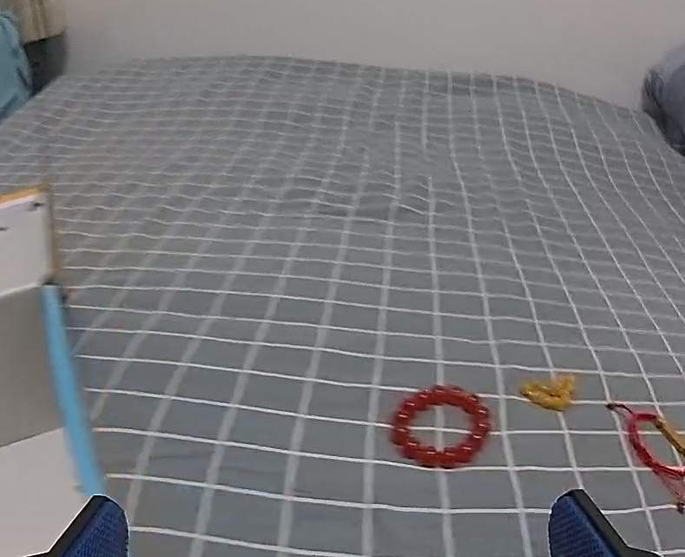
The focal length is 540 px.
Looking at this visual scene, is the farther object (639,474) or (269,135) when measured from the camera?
(269,135)

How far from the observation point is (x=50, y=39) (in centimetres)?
111.8

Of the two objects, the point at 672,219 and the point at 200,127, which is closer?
the point at 672,219

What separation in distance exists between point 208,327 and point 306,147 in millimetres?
476

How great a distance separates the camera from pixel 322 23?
3.611 ft

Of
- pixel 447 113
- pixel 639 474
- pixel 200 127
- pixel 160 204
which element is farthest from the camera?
pixel 447 113

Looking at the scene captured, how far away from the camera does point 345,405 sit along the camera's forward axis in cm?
37.9

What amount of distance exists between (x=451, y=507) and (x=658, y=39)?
121.5 cm

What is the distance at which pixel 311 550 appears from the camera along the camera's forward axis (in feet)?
0.90

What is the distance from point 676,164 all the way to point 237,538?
1.06 meters

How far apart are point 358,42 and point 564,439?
1006mm

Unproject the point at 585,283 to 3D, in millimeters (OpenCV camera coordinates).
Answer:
(277, -1, 568)

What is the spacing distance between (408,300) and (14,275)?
0.39 meters

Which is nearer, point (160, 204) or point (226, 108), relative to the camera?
point (160, 204)

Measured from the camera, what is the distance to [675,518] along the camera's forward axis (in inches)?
11.55

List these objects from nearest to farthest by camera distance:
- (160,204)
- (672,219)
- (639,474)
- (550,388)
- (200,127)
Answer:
(639,474)
(550,388)
(160,204)
(672,219)
(200,127)

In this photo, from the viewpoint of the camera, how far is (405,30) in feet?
3.60

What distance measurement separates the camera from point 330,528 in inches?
11.36

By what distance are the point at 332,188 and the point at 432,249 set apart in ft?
0.63

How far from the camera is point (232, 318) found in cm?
45.9

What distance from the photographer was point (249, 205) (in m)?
0.67

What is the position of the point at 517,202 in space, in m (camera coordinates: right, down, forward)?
(0.250, -0.114, 0.739)

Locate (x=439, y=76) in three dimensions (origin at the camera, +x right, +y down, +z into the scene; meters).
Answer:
(0.210, -0.447, 1.105)
